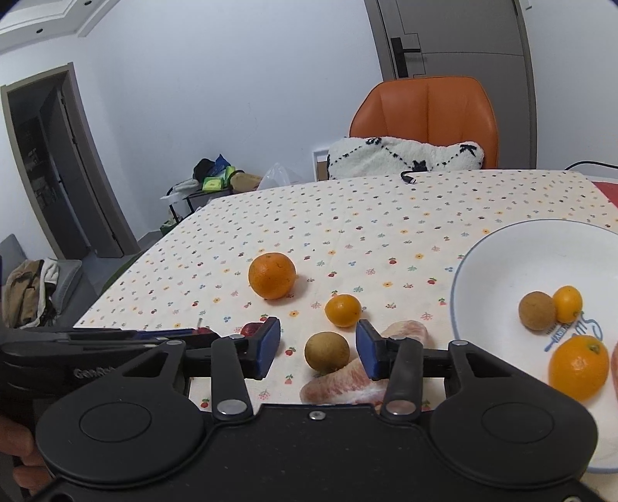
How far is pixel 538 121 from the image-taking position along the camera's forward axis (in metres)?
1.12

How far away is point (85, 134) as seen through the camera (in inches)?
70.40

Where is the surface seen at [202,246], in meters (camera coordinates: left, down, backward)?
(0.162, -0.013, -0.384)

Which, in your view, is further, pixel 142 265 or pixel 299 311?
pixel 142 265

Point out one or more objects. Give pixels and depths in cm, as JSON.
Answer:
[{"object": "brown round fruit", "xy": [326, 351], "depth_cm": 16.7}]

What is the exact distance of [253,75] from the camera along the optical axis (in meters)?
1.48

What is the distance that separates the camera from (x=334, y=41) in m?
1.27

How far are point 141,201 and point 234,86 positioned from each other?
4.810ft

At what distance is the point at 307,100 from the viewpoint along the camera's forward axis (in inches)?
59.33

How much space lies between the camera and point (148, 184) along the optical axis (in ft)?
7.09

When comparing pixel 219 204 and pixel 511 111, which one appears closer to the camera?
pixel 219 204

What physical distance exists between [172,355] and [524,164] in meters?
1.87

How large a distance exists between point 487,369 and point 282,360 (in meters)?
0.15

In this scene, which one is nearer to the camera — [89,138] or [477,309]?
[477,309]

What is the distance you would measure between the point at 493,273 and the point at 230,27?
1.92m

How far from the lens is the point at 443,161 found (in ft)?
2.23

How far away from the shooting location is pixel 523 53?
967 mm

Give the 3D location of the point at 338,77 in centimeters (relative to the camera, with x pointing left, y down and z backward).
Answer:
(-11.6, -99.0, -138.9)
